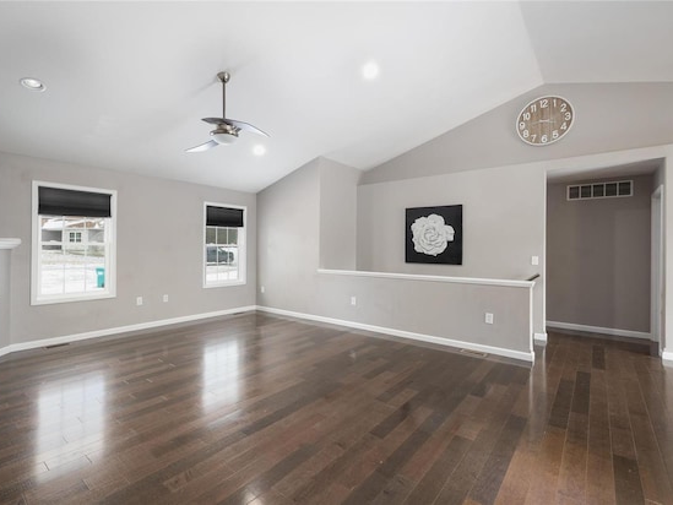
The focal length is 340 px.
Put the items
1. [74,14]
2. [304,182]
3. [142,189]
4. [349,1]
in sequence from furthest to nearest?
[304,182], [142,189], [349,1], [74,14]

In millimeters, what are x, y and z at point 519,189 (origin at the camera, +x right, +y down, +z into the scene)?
(2680, -933, 5200)

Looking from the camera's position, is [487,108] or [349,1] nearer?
[349,1]

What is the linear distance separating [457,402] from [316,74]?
365cm

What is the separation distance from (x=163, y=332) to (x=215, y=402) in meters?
2.67

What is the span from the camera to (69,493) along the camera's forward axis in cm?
172

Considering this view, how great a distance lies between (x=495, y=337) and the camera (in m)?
4.37

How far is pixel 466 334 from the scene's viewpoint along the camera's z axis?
4587 millimetres

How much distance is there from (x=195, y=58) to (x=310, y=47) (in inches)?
45.0

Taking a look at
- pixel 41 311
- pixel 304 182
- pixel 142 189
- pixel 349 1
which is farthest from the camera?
pixel 304 182

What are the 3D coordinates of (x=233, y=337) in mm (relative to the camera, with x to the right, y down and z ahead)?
(-1507, 1238, 4837)

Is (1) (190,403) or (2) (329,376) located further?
(2) (329,376)

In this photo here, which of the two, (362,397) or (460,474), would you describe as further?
(362,397)

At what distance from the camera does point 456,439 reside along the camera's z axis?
7.92 feet

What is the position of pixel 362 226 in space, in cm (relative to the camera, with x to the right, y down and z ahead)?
(50, -53, 686)

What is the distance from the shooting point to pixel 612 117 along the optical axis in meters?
4.63

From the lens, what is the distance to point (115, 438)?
2253 mm

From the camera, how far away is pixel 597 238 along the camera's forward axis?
5717 mm

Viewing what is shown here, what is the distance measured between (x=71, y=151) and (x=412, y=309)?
16.7 ft

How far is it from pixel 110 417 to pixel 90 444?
370mm

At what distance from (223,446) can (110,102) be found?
3574 mm

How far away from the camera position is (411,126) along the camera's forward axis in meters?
5.49

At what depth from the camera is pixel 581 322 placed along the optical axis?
5.86 metres
